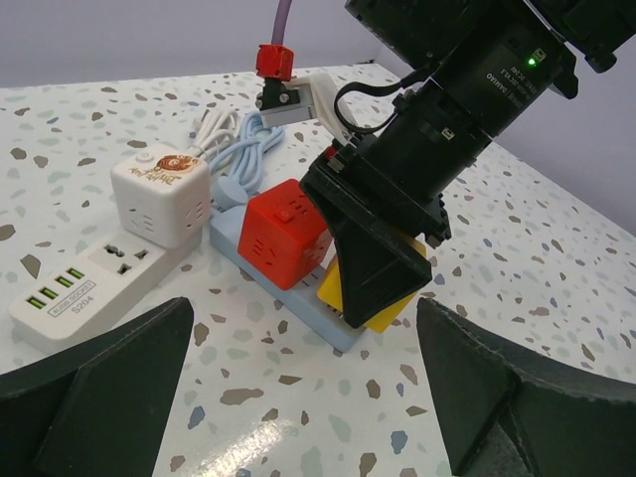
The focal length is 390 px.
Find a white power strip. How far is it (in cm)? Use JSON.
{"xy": [74, 305], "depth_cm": 26.4}
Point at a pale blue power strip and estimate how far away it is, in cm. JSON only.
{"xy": [301, 300], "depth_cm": 32.9}
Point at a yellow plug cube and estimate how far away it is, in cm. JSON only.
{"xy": [330, 292], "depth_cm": 28.6}
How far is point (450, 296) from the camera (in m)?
0.42
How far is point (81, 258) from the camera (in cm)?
29.2
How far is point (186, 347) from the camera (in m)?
0.14
